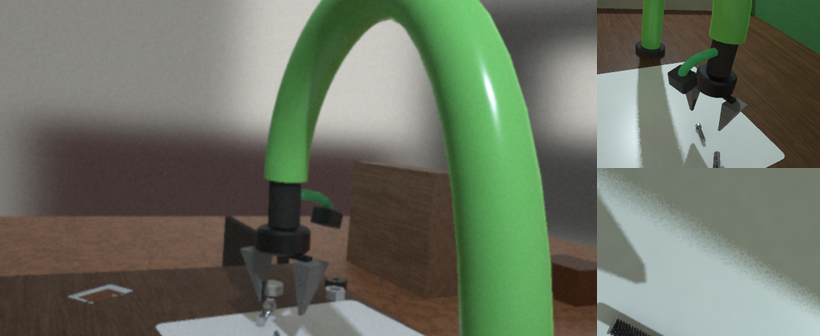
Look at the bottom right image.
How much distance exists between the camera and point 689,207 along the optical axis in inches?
5.89

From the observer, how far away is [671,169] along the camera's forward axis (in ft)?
0.48

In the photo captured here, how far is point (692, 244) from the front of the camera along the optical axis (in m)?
0.15

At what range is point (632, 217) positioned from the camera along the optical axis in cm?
14.8

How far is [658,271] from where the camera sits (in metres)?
0.15
